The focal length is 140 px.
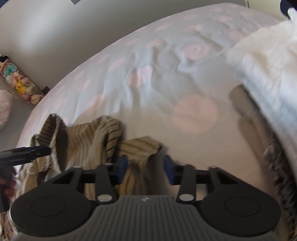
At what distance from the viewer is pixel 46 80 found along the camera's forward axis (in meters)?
1.47

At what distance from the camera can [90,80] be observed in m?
0.47

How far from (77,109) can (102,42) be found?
1.20 meters

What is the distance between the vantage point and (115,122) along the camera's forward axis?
227 millimetres

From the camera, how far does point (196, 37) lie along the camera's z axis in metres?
0.32

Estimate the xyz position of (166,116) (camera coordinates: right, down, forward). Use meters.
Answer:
(0.032, -0.018, 0.220)

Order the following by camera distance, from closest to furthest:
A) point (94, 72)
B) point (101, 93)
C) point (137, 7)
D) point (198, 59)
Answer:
point (198, 59)
point (101, 93)
point (94, 72)
point (137, 7)

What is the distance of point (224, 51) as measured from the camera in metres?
0.24

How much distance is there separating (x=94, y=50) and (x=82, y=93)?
1.16m

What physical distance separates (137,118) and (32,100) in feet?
6.47

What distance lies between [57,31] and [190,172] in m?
1.72

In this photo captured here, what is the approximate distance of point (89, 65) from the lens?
0.62 m

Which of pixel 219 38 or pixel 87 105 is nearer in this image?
pixel 219 38

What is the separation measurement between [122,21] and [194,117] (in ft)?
4.42

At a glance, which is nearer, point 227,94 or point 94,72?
point 227,94

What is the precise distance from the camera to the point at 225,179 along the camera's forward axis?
0.08 metres

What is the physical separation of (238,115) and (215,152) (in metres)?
0.06

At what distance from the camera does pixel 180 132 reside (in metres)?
0.19

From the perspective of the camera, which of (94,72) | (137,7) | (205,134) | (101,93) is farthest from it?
(137,7)

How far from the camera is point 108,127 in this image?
21.6 centimetres

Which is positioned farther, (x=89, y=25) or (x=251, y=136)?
(x=89, y=25)

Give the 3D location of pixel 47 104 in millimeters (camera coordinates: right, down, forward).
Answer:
(-583, -140, 684)

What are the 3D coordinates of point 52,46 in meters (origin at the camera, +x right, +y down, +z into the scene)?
(-1.051, -0.920, 1.147)
